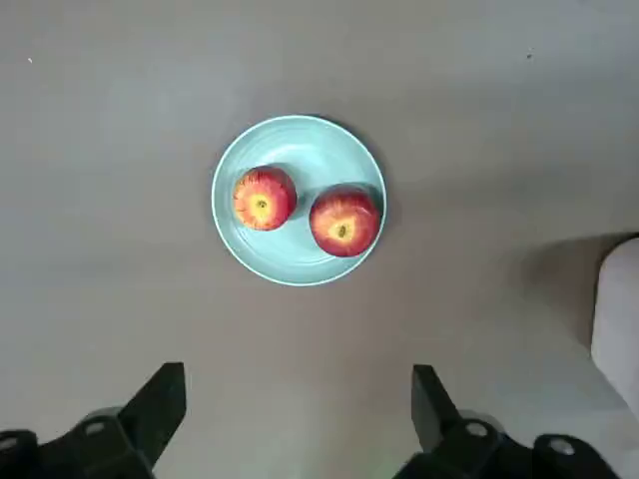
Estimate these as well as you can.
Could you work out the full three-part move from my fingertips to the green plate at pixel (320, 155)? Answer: Right 0.3 cm; up 11.5 cm; forward 30.0 cm.
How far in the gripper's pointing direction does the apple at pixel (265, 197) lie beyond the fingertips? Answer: 25.3 cm.
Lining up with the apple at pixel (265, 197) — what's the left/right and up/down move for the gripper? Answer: Left 5.4 cm; up 6.9 cm.
